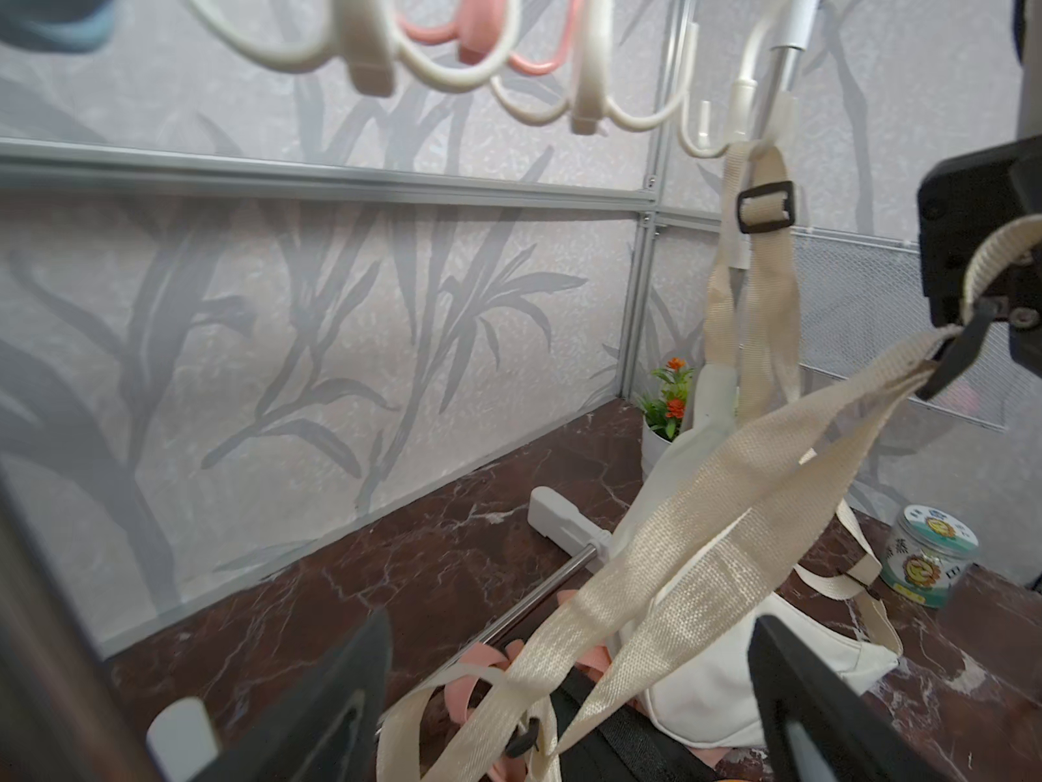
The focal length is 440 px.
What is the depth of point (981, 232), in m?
0.16
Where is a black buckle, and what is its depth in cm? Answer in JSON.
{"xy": [770, 188], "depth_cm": 28.2}
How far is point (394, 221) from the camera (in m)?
0.52
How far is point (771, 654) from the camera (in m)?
0.08
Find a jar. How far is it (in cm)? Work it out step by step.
Position in the image: (930, 549)
Endpoints: (904, 595), (948, 514)
Size in the image = sqrt((948 - 904)^2 + (595 - 514)^2) = 92 px
Actual size ≈ 11.1 cm
Depth = focal length * actual size / size in the image = 440 * 11.1 / 92 = 53.1 cm
